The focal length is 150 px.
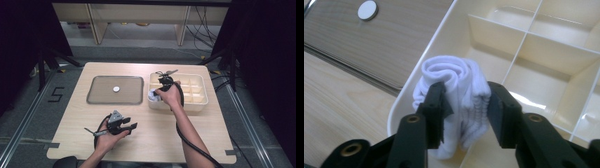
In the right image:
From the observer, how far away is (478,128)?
9.6cm

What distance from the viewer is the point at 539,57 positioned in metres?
0.153

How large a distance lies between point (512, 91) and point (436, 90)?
109mm

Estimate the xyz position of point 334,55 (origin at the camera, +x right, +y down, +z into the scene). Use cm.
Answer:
(-19.4, -4.7, 24.9)

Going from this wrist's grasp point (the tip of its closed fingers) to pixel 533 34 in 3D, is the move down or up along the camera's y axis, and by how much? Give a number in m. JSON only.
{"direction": "up", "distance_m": 0.048}

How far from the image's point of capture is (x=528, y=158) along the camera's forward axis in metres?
0.061

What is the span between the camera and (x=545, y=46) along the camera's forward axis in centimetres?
13.4

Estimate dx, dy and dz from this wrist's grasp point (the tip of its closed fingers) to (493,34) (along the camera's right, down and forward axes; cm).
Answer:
(3.5, -5.8, 4.5)

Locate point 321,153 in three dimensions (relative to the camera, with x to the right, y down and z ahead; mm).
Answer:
(-182, 98, 212)

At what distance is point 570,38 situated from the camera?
16.2 centimetres

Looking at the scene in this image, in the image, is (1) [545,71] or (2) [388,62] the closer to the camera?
(1) [545,71]

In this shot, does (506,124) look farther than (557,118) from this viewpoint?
No

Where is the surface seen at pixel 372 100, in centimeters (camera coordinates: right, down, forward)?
(-11.0, 2.4, 21.1)

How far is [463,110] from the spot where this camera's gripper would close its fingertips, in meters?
0.022

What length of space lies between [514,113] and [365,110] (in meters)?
0.205

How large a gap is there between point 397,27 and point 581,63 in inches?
8.93

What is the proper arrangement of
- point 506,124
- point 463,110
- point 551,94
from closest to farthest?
point 506,124
point 463,110
point 551,94

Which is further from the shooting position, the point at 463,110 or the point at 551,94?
the point at 551,94

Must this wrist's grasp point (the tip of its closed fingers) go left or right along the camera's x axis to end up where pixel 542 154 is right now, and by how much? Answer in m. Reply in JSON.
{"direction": "right", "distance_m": 0.021}

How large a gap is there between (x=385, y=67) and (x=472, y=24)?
0.446 ft

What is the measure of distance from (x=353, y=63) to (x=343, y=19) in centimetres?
9.4

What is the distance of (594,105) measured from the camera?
144 mm

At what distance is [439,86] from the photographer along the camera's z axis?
0.297 ft

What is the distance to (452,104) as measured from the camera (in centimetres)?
9.1

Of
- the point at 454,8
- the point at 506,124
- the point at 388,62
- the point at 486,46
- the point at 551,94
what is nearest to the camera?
the point at 506,124

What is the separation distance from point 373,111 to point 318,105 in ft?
0.333

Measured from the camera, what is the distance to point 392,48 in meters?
0.222
